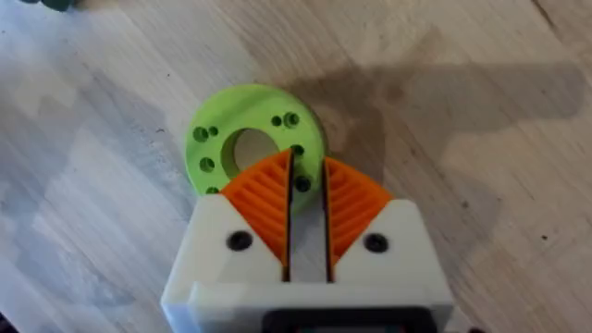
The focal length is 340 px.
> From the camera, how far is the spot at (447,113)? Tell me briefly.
The distance from the camera to the spot at (447,113) is 19.9 cm.
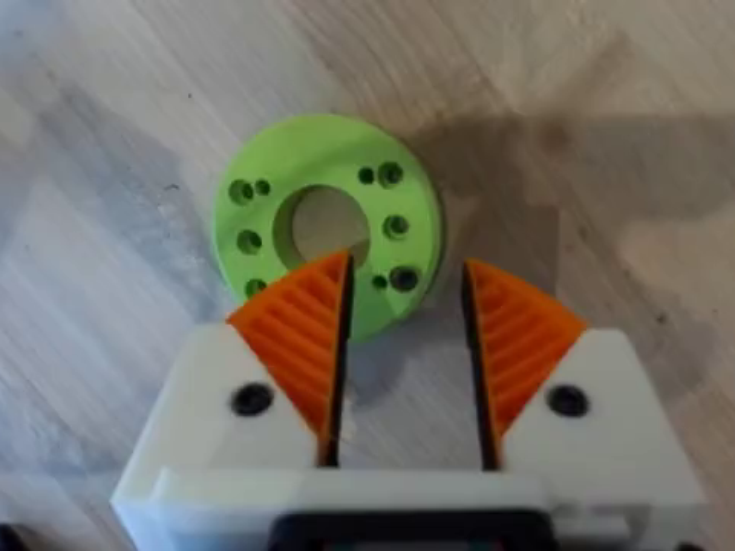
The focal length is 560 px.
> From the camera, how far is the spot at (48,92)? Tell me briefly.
The distance from the camera to the spot at (48,92) is 24.1 cm.
